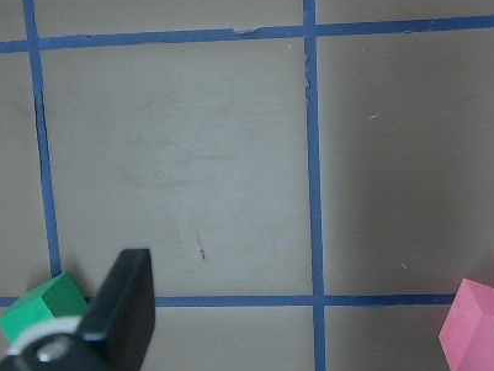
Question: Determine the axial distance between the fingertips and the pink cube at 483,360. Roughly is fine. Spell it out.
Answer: Two hundred fifty-three millimetres

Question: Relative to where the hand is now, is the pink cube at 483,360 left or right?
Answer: Right

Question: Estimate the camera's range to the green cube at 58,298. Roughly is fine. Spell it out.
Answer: Five hundred two millimetres

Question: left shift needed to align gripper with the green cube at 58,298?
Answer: Yes

